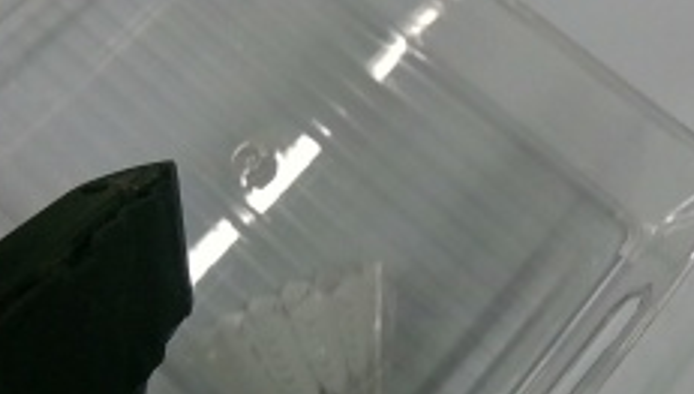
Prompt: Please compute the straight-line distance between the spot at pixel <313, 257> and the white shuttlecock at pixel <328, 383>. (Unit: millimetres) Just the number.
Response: 46

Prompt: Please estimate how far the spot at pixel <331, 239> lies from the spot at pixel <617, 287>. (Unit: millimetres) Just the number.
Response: 104

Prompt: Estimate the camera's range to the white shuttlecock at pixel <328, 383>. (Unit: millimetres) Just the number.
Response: 216

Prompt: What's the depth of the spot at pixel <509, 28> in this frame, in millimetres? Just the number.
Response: 251

